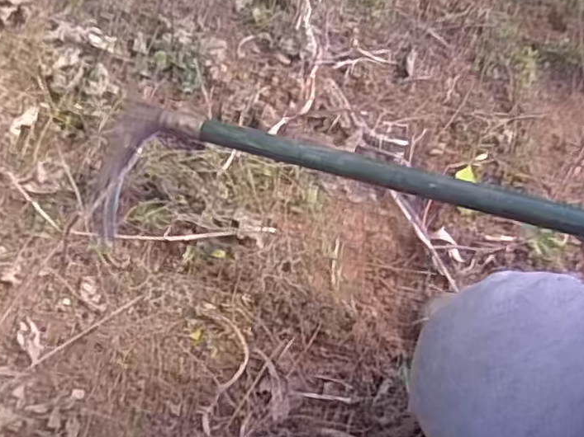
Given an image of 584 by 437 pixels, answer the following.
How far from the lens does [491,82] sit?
84.7cm

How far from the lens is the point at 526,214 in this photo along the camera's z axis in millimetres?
520

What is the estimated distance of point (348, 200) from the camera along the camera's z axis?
0.809 meters

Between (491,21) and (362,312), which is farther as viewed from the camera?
(491,21)

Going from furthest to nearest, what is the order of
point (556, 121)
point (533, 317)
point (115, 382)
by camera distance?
point (556, 121), point (115, 382), point (533, 317)

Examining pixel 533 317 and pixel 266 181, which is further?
pixel 266 181

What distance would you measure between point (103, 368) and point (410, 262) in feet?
1.296

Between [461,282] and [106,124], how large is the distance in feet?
1.589

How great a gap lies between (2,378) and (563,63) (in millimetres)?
826

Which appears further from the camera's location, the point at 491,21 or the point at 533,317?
the point at 491,21

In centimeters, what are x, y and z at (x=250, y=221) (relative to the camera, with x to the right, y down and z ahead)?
(-5.1, 0.4, 78.1)

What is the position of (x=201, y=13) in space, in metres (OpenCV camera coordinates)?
(-0.122, -0.279, 0.861)

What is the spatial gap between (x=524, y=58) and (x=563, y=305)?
1.885 feet

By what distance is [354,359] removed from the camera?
0.762 m

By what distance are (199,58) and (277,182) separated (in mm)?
189

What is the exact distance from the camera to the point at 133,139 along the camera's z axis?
684mm

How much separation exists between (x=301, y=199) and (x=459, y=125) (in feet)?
0.773

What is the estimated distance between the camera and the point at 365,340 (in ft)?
2.494

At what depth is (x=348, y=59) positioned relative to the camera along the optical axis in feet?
2.748

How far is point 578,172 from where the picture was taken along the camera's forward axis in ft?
2.675

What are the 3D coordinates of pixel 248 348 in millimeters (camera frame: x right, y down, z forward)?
(-52, 157, 757)

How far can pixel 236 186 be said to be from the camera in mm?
792

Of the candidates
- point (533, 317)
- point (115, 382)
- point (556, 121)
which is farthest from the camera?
point (556, 121)
